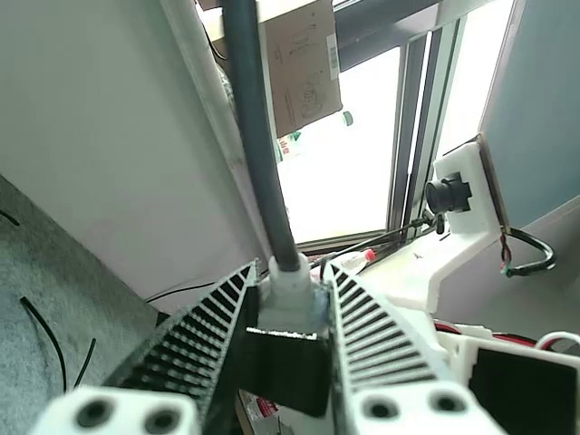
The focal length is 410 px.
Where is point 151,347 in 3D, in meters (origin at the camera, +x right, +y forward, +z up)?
(-0.030, 0.089, -0.028)

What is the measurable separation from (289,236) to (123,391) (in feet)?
0.182

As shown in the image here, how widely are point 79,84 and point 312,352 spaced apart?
425 millimetres

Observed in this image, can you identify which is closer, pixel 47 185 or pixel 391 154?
pixel 47 185

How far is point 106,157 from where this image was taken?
0.507m

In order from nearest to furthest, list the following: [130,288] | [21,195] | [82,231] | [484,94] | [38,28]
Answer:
1. [38,28]
2. [21,195]
3. [82,231]
4. [130,288]
5. [484,94]

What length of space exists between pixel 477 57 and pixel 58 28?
0.795 meters

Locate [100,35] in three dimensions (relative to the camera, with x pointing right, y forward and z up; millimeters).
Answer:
(-183, 396, 176)

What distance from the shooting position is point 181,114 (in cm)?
50.0

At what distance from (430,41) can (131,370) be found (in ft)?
2.808

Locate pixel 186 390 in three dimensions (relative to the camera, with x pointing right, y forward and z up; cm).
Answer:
(-2.1, 8.1, -3.4)

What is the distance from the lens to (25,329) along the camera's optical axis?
368mm

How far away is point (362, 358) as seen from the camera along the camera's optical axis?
8.8 centimetres

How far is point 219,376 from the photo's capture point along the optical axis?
0.088m

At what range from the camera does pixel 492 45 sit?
33.65 inches

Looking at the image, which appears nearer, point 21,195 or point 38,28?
point 38,28

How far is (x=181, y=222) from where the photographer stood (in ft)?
2.166

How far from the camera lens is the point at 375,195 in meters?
1.204

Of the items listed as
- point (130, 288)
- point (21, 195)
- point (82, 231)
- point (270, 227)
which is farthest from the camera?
point (130, 288)

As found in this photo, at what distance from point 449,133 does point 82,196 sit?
0.855 m

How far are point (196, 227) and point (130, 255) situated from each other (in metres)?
0.113

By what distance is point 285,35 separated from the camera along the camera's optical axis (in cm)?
49.8

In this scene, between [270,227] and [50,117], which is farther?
[50,117]
